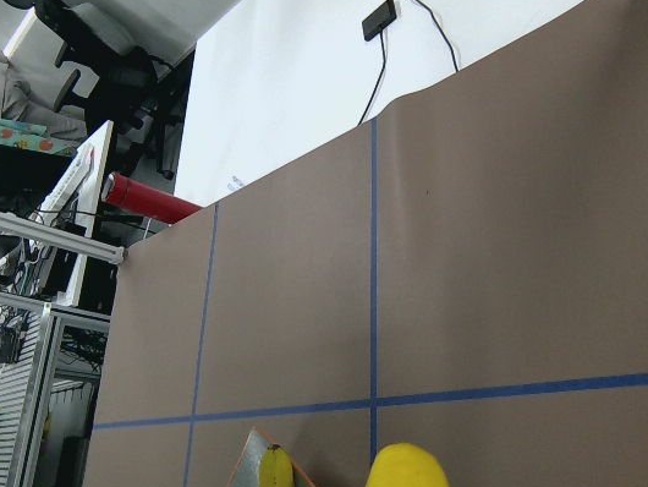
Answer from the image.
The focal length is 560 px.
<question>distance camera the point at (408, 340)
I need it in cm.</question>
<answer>65.8 centimetres</answer>
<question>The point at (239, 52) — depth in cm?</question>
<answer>146.0 centimetres</answer>
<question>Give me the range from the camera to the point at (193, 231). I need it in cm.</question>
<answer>112.7 centimetres</answer>
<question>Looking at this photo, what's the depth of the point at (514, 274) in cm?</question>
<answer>58.2 centimetres</answer>
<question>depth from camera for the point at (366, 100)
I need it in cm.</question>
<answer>102.1 centimetres</answer>
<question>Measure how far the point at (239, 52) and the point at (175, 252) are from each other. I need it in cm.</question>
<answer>59.5 centimetres</answer>
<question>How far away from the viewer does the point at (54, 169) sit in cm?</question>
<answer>214.1 centimetres</answer>
